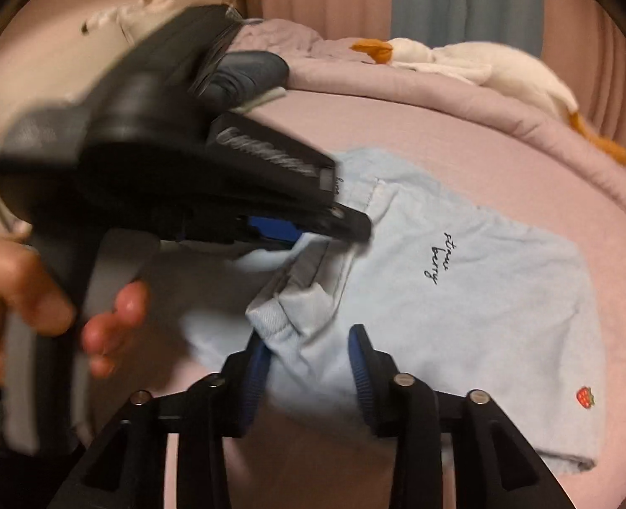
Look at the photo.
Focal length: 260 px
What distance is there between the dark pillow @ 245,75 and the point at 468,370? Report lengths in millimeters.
470 mm
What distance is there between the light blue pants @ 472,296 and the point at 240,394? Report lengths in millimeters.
132 mm
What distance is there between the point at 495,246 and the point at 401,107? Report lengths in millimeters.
350 mm
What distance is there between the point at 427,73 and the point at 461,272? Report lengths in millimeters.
444 mm
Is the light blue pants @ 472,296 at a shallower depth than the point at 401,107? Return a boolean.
true
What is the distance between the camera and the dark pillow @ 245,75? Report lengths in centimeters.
34.5 cm
